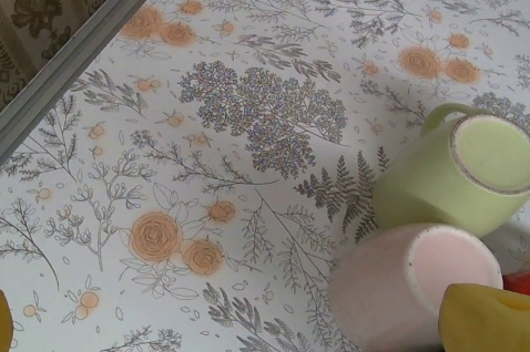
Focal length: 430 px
Input: Which direction in the camera image, left or right, would you advise sending the gripper so it ends up nearer the green mug at (468, 175)?
Output: right
Input: If the gripper swept sideways toward the green mug at (468, 175), which of its sides, right or left, would the gripper reach last, as seen from the camera?
Output: right
